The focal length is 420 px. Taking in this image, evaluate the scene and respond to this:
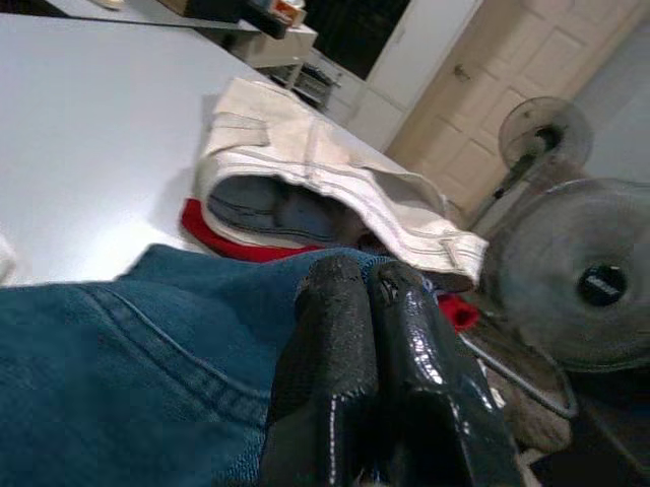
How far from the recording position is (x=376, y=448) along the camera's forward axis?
0.202ft

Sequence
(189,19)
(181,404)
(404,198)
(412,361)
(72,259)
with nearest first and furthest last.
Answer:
(412,361) < (181,404) < (72,259) < (404,198) < (189,19)

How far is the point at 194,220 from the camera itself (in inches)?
16.10

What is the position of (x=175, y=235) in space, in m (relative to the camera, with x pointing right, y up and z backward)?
(-0.146, 0.006, -0.398)

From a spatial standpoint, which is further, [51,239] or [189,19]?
[189,19]

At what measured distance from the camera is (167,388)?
0.515ft

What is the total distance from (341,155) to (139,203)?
24.9cm

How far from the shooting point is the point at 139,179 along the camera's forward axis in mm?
433

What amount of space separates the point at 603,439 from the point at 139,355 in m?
1.084

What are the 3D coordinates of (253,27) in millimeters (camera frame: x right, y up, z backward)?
(-217, 657, -1240)

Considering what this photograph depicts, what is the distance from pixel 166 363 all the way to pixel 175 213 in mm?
286

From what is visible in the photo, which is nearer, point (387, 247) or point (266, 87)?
point (387, 247)

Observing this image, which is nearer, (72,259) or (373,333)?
(373,333)

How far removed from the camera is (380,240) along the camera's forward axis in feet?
1.477

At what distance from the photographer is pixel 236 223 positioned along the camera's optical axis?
16.85 inches

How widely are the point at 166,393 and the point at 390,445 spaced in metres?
0.123

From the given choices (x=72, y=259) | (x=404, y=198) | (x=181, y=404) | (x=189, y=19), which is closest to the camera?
(x=181, y=404)

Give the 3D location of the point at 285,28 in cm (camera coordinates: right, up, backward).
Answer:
(-11.9, 65.9, -125.0)

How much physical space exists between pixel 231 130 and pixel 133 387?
438 mm

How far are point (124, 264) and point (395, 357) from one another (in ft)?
1.081

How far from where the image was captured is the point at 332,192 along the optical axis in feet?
1.285

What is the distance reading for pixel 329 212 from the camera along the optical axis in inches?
18.90

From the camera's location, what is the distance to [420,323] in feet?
0.220
